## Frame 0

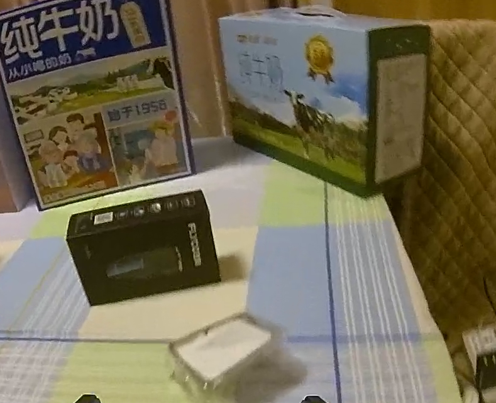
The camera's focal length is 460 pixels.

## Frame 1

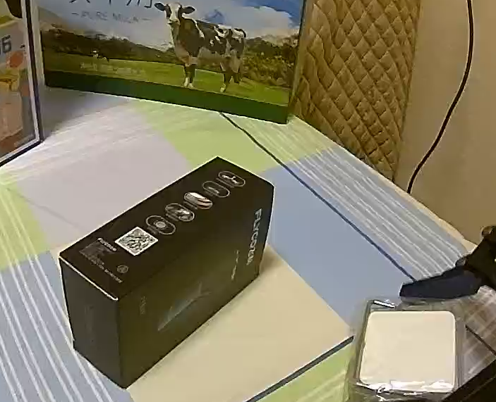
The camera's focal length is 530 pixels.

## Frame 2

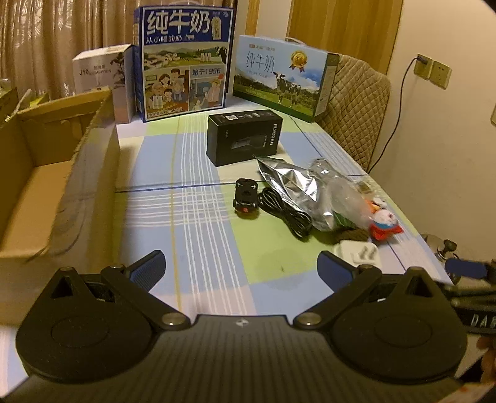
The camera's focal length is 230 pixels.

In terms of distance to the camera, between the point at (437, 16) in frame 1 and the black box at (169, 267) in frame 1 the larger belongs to the point at (437, 16) in frame 1.
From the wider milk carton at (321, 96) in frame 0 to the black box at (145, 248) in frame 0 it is 28.8 cm.
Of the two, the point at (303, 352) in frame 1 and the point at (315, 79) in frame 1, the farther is the point at (315, 79) in frame 1.
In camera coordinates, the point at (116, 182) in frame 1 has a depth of 43.0 cm.
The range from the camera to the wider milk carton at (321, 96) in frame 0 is 55.8 cm.
